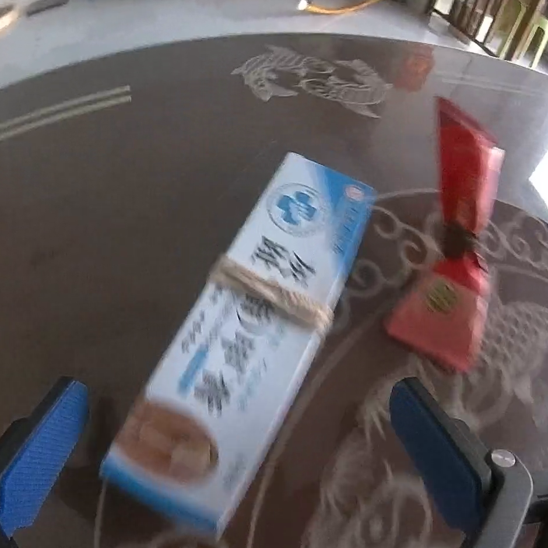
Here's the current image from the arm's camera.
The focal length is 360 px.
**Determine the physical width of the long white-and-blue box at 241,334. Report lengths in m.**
0.04

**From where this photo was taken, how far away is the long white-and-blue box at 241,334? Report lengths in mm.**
114

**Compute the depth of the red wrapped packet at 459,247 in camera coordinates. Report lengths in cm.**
13

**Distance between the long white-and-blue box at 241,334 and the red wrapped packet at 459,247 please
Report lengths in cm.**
10

